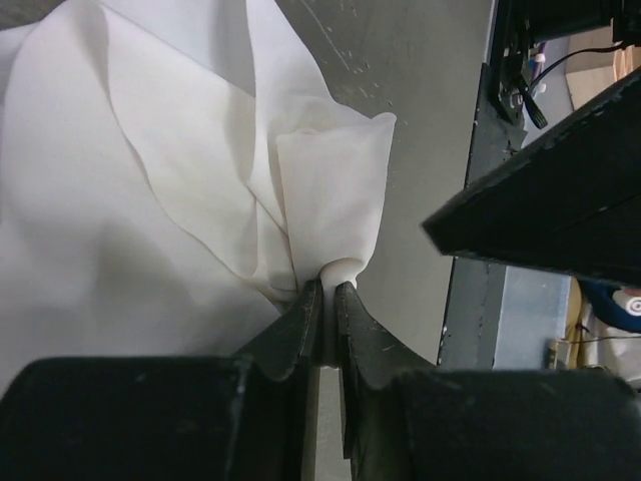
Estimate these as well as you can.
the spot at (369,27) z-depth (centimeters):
18
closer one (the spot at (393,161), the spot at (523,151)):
spot at (523,151)
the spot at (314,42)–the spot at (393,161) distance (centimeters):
8
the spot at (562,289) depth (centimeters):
64
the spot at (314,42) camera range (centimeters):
15
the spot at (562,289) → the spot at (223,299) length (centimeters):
67
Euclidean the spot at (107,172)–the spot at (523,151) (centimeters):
11
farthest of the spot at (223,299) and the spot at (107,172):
spot at (223,299)
